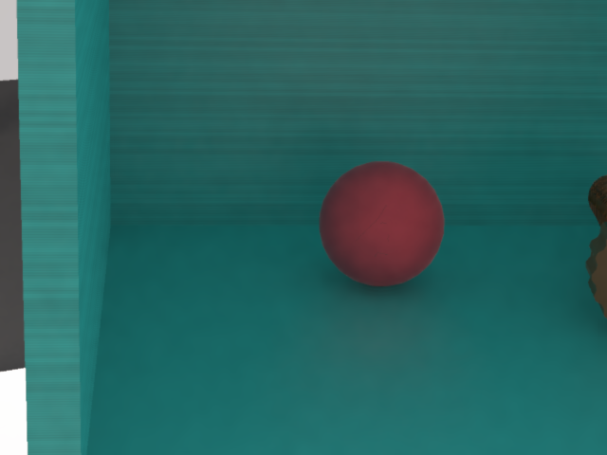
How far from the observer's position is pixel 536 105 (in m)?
0.565

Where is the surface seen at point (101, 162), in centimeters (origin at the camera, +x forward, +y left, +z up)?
(47.5, 6.1, 2.0)

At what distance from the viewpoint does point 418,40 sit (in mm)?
555

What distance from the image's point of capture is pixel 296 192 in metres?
0.566

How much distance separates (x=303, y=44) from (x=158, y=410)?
7.51 inches

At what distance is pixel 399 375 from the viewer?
42.9 centimetres

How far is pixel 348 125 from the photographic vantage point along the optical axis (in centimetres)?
56.1

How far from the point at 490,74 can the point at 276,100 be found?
3.03 inches

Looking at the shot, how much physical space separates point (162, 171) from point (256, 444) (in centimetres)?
19.5

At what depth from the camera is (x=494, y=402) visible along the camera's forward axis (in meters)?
0.412

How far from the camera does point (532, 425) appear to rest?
0.398m

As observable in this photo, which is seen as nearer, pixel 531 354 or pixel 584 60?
pixel 531 354

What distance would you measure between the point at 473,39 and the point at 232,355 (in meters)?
0.174

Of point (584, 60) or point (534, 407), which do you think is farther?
point (584, 60)

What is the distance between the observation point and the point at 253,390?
16.39 inches

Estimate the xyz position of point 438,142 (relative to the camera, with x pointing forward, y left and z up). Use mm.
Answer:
(566, -49, 31)

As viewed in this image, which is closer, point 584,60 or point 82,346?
point 82,346

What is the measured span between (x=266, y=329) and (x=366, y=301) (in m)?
0.041

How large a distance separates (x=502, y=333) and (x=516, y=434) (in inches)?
2.95

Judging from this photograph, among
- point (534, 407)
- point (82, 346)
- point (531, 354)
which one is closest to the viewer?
point (82, 346)

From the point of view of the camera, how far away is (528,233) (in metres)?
0.568

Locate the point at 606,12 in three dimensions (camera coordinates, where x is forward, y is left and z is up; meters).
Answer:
(0.558, -0.107, 0.076)

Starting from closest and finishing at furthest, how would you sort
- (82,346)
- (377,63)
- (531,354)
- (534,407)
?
(82,346) → (534,407) → (531,354) → (377,63)
